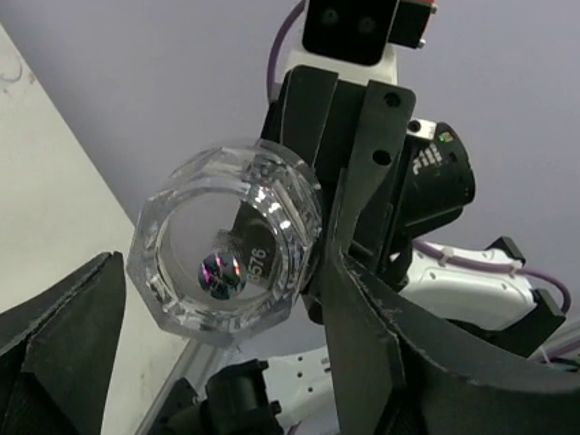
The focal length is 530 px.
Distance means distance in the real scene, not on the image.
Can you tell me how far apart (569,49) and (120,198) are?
0.69 m

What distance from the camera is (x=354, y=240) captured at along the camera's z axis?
23.6cm

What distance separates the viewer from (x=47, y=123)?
28.74 inches

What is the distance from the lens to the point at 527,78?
75.2 centimetres

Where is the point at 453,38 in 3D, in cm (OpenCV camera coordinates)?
(22.6, -24.8, 74.8)

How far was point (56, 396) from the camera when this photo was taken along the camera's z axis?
96mm

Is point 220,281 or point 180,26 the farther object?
point 180,26

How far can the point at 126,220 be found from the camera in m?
0.79

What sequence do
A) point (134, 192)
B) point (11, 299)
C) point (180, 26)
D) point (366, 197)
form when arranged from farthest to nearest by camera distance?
point (134, 192) → point (180, 26) → point (11, 299) → point (366, 197)

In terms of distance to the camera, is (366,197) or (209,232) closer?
(209,232)

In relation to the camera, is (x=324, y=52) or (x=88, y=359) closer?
(x=88, y=359)

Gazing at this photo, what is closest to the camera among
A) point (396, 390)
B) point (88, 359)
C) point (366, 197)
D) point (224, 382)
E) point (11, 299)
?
point (396, 390)

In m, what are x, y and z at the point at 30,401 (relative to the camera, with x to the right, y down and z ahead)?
(-0.043, 0.031, 0.085)

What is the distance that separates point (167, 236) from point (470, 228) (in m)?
0.73

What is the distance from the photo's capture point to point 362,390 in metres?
0.09

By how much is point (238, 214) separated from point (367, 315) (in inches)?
2.10

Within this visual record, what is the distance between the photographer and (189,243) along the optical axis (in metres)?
0.14

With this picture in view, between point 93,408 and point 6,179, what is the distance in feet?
1.83

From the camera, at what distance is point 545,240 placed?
805mm

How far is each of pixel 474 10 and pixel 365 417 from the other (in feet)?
2.50

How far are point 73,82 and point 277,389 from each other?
572 mm

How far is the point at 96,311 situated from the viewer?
119 millimetres

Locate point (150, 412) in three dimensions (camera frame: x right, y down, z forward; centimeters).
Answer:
(-16.3, 22.8, 61.4)
